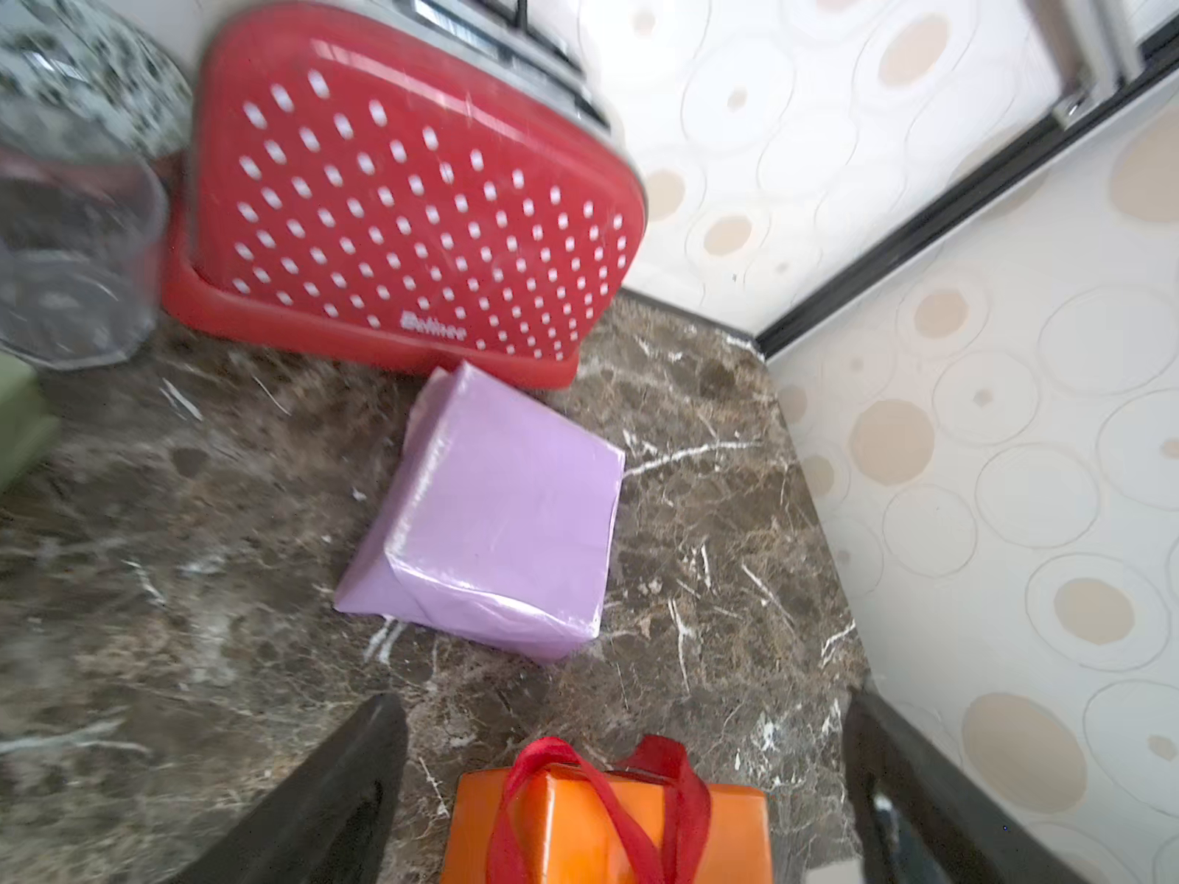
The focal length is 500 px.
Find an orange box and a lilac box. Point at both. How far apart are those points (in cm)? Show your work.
Orange box: at (566, 833), depth ≈ 20.3 cm
Lilac box: at (483, 554), depth ≈ 26.7 cm
Difference in the image plane ≈ 10.7 cm
Depth difference = 26.7 − 20.3 = 6.4 cm
Distance = √(difference in the image plane² + depth difference²) = √(10.7² + 6.4²) = 12.5 cm
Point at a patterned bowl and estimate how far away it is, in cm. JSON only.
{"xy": [60, 53], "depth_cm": 28.5}
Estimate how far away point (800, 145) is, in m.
0.505
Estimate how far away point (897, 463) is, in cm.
63.7
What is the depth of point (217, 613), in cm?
25.2
